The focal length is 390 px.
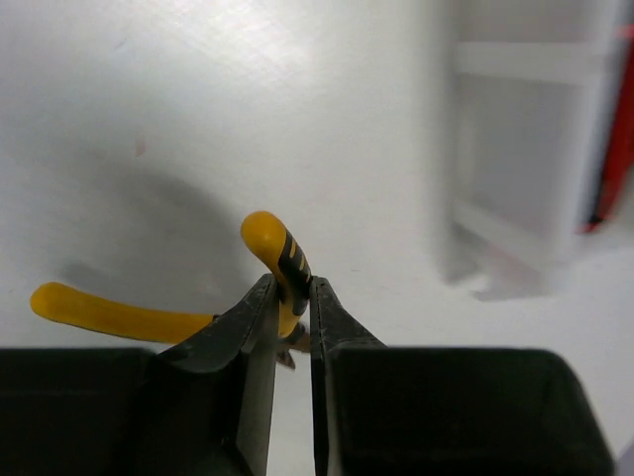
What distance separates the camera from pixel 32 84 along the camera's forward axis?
0.503 feet

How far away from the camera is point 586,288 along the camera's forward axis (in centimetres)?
33.6

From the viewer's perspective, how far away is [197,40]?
16.6 cm

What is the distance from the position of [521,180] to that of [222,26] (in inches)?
6.09

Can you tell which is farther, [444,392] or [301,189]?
[301,189]

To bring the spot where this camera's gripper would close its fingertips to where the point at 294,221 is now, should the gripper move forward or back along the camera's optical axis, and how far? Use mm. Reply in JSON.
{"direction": "forward", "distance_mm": 66}

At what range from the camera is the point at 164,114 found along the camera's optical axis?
173 millimetres

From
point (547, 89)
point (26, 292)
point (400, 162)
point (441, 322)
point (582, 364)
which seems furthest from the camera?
point (582, 364)

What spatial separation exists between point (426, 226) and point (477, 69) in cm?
9.6

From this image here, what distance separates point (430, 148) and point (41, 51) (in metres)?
0.192

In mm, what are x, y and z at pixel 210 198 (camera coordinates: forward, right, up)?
(195, -50, 22)

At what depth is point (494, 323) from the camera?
31.2cm

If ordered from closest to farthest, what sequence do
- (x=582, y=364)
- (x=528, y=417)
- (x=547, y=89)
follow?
(x=528, y=417) → (x=547, y=89) → (x=582, y=364)

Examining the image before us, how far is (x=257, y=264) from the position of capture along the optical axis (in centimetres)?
21.9

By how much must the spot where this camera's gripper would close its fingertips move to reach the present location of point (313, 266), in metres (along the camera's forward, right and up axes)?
(0.082, 0.008, 0.002)

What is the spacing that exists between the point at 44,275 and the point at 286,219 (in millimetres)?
121

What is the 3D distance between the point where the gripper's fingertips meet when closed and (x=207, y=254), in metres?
0.075

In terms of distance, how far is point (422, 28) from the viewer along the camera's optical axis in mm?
197

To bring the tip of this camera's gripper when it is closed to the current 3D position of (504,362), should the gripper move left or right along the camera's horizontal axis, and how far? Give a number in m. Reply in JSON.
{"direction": "right", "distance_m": 0.022}

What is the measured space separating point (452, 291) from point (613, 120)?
142mm

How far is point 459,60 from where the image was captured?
20.0 centimetres

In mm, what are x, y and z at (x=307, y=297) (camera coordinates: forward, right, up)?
(148, -1, -21)

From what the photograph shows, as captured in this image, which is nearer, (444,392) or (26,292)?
(444,392)

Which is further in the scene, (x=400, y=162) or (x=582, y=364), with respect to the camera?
(x=582, y=364)

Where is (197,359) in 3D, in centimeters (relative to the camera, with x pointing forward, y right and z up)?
(7.2, -2.1, -2.2)

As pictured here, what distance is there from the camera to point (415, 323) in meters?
0.281

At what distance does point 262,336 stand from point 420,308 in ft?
0.658
